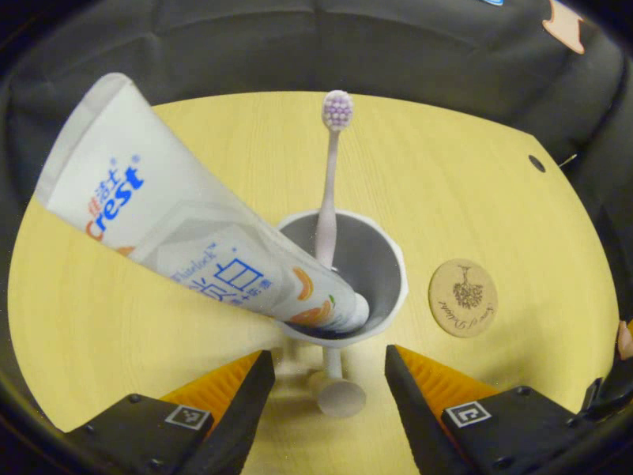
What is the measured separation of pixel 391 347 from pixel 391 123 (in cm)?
38.7

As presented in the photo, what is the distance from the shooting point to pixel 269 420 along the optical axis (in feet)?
0.552

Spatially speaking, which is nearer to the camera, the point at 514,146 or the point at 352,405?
the point at 352,405

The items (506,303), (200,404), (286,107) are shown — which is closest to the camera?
(200,404)

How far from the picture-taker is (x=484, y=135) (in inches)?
16.71

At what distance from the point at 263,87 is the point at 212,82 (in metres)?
0.111

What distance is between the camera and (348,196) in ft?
0.951

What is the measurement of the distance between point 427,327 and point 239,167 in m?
0.297

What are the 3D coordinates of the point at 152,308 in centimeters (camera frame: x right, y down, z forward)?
(-16.5, 8.0, 20.6)

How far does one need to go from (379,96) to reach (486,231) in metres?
0.392

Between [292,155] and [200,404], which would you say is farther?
[292,155]

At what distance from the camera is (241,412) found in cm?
7.7

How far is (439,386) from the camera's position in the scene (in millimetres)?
86

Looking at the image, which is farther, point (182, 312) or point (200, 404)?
point (182, 312)

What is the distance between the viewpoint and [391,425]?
17.2 cm

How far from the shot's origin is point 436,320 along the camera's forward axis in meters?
0.226

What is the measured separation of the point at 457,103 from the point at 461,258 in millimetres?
473

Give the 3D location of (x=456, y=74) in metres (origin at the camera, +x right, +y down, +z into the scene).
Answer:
(0.307, -0.416, 0.385)

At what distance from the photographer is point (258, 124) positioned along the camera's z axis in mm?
336

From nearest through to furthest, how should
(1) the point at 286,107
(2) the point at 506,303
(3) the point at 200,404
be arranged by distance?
(3) the point at 200,404 < (2) the point at 506,303 < (1) the point at 286,107

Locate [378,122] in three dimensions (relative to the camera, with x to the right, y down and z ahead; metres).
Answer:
(0.100, -0.215, 0.369)

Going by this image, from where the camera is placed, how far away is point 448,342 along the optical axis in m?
0.218

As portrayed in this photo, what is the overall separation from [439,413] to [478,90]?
684mm
